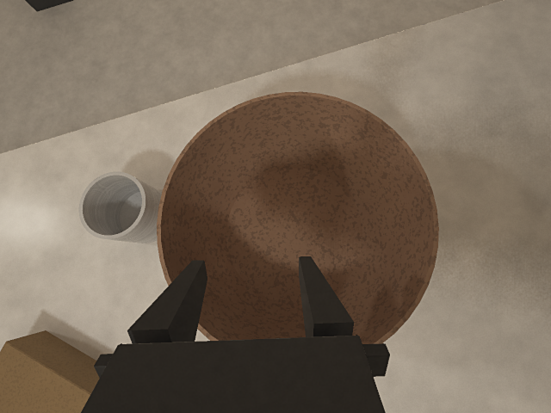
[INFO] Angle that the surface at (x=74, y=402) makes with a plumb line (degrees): 90
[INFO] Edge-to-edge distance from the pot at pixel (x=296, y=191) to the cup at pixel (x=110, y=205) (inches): 1.6
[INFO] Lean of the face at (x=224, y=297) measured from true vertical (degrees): 17
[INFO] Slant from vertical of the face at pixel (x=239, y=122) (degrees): 3
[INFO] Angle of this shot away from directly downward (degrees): 12
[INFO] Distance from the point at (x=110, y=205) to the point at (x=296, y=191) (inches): 8.2
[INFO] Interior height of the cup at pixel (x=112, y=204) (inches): 2.3
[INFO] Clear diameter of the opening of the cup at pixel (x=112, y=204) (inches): 2.3
